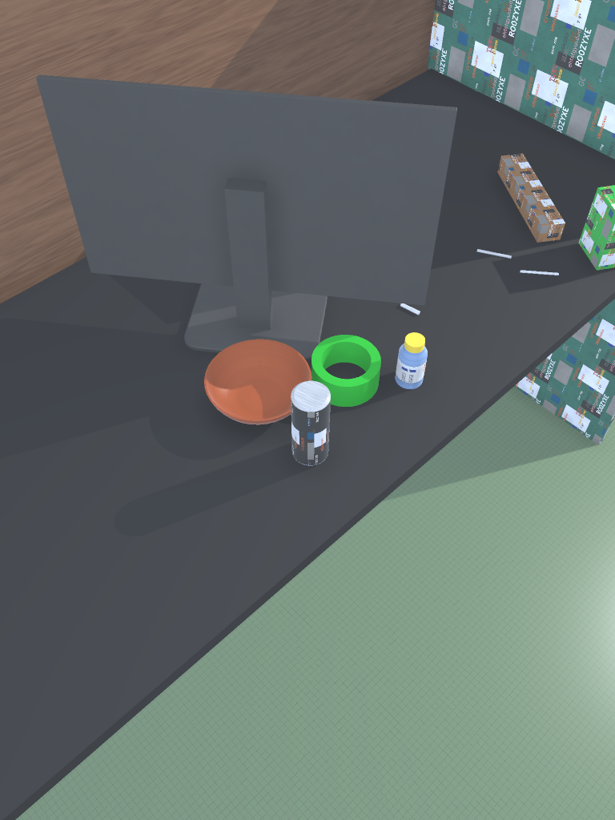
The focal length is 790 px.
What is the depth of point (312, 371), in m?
1.199
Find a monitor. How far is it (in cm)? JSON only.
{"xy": [253, 198], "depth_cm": 108.7}
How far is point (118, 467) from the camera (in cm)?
113.5
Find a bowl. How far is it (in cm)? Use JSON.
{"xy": [255, 380], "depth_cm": 123.0}
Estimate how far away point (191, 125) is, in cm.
104.1
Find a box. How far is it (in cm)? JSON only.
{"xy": [531, 198], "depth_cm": 145.8}
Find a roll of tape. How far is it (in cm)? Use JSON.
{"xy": [347, 354], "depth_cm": 124.5}
